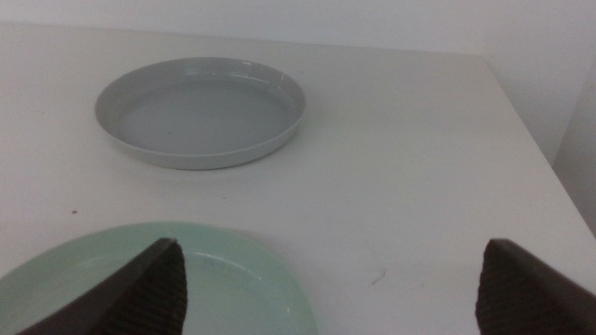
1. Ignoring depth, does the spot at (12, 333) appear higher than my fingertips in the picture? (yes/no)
no
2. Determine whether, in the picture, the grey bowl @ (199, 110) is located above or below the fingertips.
above
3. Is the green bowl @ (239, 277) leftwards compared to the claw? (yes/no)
yes
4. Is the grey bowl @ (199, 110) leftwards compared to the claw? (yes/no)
yes
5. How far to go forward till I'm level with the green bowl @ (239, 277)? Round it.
around 6 inches
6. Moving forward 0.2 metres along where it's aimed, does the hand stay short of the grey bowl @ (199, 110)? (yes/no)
yes
